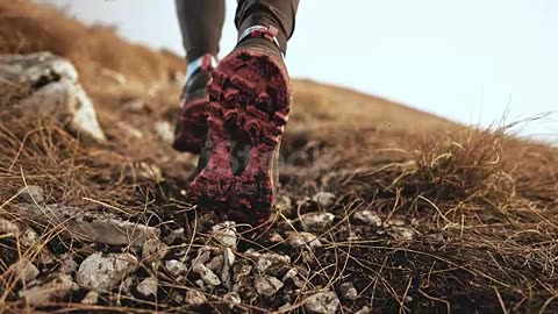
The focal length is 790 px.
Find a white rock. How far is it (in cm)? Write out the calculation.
Location: (88, 225)
Opposite edges: (14, 207), (157, 237)
Apparent size = sqrt((157 - 14)**2 + (237 - 207)**2) = 146 px
Actual size ~ 18.5 cm
Distance from the camera = focal length * actual size / apparent size = 790 * 18.5 / 146 = 100.1 cm
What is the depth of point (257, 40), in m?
1.056
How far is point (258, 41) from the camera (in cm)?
105.3
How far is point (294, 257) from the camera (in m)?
1.025
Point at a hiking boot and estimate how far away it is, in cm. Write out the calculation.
Location: (245, 129)
Opposite edges: (231, 218), (259, 27)
Apparent size = sqrt((259 - 231)**2 + (218 - 27)**2) = 193 px
Actual size ~ 25.6 cm
Distance from the camera = focal length * actual size / apparent size = 790 * 25.6 / 193 = 104.8 cm
